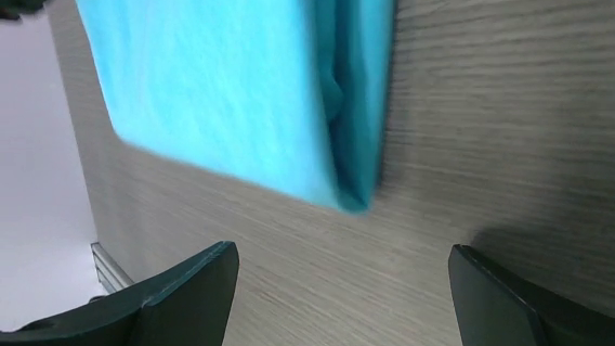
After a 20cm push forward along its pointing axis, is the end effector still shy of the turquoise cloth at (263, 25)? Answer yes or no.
No.

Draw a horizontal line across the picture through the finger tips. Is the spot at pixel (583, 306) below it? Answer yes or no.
Yes.

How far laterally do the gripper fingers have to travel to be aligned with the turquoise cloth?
2.9cm to the left.

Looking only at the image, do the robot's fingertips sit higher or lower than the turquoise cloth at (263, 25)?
Lower.

